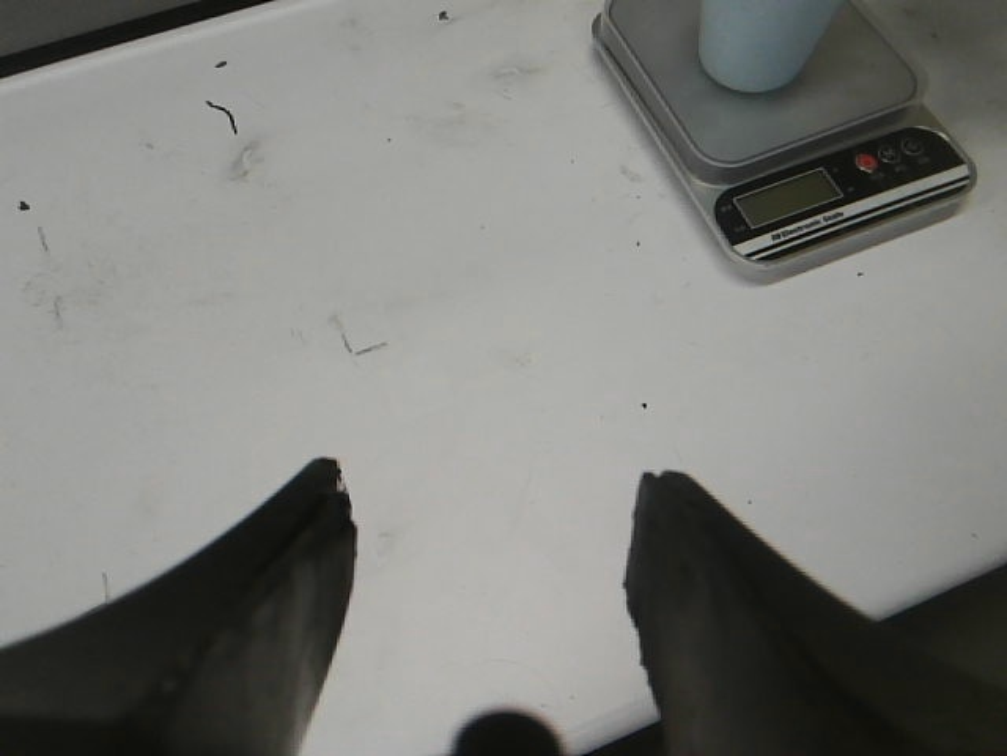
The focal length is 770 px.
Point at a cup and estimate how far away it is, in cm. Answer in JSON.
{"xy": [757, 43], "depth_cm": 38.5}
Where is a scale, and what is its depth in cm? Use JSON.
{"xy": [809, 172], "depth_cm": 41.4}
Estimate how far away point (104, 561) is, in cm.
35.4
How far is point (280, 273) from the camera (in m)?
0.424
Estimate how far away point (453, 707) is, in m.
0.320
